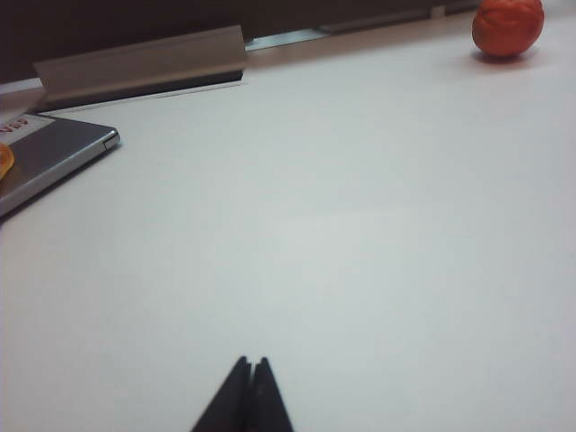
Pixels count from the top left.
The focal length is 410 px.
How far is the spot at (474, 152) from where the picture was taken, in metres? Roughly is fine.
0.37
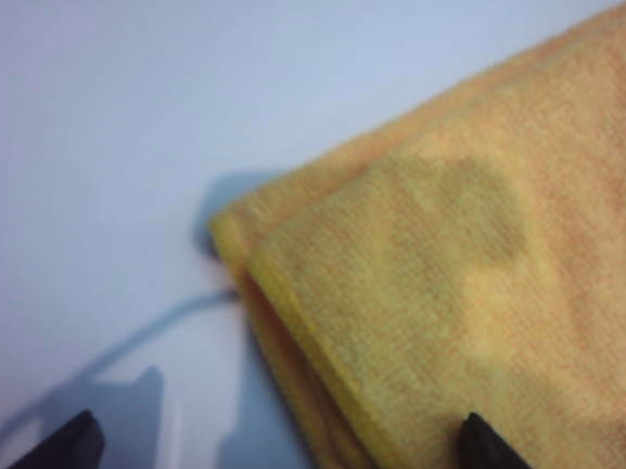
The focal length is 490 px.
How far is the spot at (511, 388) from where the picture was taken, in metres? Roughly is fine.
0.10
